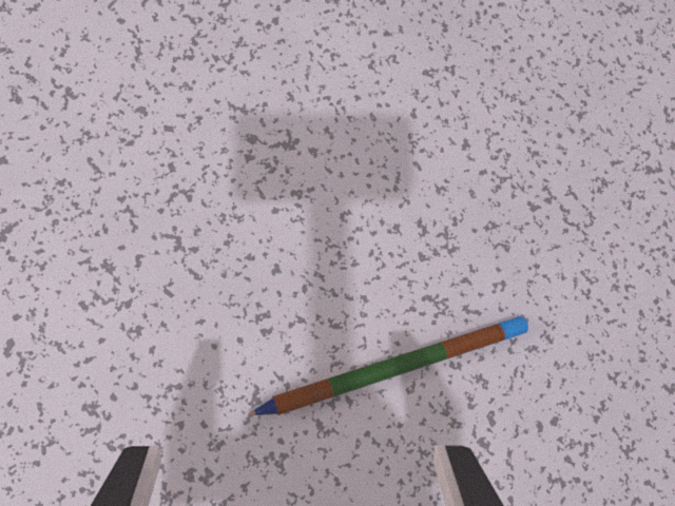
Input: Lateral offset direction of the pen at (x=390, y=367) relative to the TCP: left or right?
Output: Confirmed: right.
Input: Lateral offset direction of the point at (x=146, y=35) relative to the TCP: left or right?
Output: Confirmed: left.
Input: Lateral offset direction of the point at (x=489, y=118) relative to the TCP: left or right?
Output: Confirmed: right.
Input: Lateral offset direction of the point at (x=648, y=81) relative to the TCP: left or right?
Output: Confirmed: right.
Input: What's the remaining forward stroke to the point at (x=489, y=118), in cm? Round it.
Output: Approx. 17 centimetres.
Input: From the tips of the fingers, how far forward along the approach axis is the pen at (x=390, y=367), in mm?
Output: About 85 millimetres, forward only.
